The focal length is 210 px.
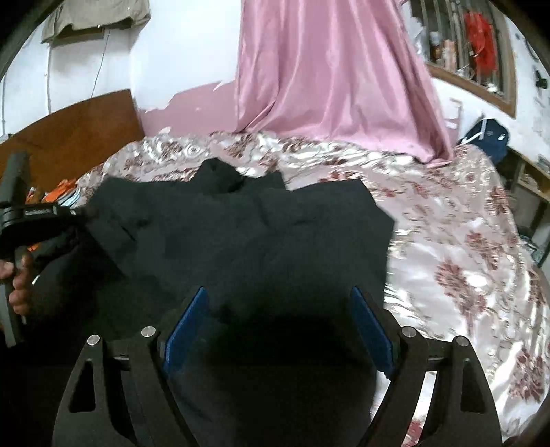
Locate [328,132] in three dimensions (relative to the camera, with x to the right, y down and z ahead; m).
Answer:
(0.271, -0.511, 0.974)

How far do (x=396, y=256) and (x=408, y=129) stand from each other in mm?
904

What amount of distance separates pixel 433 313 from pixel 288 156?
73.3 cm

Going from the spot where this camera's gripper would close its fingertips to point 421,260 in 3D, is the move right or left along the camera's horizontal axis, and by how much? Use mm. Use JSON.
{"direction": "right", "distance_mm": 223}

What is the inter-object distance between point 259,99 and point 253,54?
0.253 m

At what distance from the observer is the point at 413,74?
0.626 meters

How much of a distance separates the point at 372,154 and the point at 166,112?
1.288 meters

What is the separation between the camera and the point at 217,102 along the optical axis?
1026 millimetres

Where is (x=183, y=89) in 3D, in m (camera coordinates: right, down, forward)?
(-0.580, -0.898, 1.017)

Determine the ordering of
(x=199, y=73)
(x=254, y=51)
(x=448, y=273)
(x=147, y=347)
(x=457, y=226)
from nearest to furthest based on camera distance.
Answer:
(x=147, y=347) → (x=448, y=273) → (x=457, y=226) → (x=254, y=51) → (x=199, y=73)

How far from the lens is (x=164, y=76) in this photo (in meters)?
0.983

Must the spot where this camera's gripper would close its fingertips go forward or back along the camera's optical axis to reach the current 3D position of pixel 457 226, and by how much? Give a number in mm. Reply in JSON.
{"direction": "forward", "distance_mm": 321}

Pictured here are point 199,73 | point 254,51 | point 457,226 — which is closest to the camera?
point 457,226

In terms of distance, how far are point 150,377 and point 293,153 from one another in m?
0.849

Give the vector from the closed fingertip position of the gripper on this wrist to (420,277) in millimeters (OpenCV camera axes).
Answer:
(205, 28, 118)

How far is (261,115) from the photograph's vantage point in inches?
38.71

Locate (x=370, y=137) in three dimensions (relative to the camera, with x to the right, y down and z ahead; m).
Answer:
(0.474, -0.472, 0.907)

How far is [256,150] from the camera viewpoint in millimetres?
764

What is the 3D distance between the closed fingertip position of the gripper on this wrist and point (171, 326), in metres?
0.070

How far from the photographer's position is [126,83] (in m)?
1.018

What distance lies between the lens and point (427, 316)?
20.1 centimetres

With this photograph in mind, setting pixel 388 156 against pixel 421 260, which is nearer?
pixel 421 260

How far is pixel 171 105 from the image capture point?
3.565 ft

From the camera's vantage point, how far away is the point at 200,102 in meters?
1.045

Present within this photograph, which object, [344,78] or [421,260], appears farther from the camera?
[344,78]

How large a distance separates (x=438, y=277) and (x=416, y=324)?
3.98 inches

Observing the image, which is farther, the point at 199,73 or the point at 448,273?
the point at 199,73
